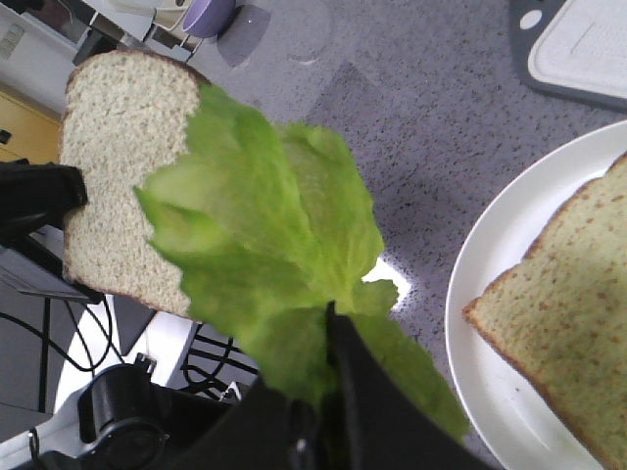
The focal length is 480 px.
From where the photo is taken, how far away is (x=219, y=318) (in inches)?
3.47

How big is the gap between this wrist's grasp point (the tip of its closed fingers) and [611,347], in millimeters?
145

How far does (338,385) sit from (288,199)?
0.038m

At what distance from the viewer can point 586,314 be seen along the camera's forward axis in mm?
207

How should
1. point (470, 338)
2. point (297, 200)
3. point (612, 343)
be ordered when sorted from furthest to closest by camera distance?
point (470, 338) > point (612, 343) > point (297, 200)

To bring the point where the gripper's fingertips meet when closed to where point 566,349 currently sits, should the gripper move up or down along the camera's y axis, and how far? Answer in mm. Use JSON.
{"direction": "down", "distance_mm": 22}

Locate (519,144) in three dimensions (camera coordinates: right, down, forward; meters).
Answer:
(0.137, -0.052, 0.317)

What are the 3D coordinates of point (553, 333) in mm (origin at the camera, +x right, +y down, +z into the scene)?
(108, 49, 216)

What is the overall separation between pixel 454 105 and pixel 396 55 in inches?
4.66

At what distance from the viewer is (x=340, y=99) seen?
0.507 metres

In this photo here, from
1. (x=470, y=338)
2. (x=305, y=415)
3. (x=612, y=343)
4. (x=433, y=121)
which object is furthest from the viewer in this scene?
(x=433, y=121)

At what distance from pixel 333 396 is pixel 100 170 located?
233 mm

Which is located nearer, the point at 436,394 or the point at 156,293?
the point at 436,394

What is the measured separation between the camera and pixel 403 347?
0.125 metres

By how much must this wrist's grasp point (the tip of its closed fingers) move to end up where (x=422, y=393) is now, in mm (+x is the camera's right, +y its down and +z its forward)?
(24, 9, 2)

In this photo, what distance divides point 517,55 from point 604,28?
0.056m

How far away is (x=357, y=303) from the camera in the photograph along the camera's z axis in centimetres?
12.7

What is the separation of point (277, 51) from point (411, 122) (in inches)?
14.24

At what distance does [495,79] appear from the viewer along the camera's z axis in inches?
14.15

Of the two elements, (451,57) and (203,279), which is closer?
(203,279)

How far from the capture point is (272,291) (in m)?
0.096

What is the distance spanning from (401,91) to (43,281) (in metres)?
0.322

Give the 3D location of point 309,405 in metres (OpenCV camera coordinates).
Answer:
(0.000, 0.030, 0.080)

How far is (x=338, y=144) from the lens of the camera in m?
0.130

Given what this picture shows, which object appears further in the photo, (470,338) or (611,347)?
(470,338)

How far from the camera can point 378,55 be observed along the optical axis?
49.3 centimetres

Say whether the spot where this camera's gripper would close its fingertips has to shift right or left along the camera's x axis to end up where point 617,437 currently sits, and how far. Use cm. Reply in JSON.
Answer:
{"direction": "right", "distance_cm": 11.7}
